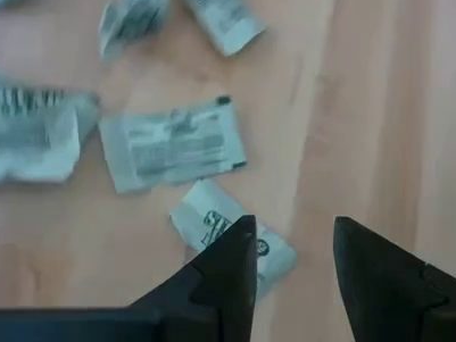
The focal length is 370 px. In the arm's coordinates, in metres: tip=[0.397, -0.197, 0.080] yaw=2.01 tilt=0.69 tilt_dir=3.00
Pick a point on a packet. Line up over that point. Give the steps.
Packet: pixel (208, 211)
Going straight down, the gripper lands at: (226, 237)
Error right in the image ≈ -0.009 m
Error up in the image ≈ 0.011 m
Image right, in the arm's axes = (cos(yaw), sin(yaw)) = (cos(2.01), sin(2.01)) = (-0.425, 0.905)
Image up, in the arm's axes = (-sin(yaw), cos(yaw)) = (-0.905, -0.425)
Move = error right × image right + error up × image up = -0.009 × (-0.425, 0.905) + 0.011 × (-0.905, -0.425) = (-0.006, -0.013) m
New position = tip + move = (0.397, -0.197) + (-0.006, -0.013) = (0.391, -0.210) m
Distance to move = √((-0.006)² + (-0.013)²) = 0.014 m
Lined up before moving (within 0.02 m)? 0.014 < 0.02, so yes
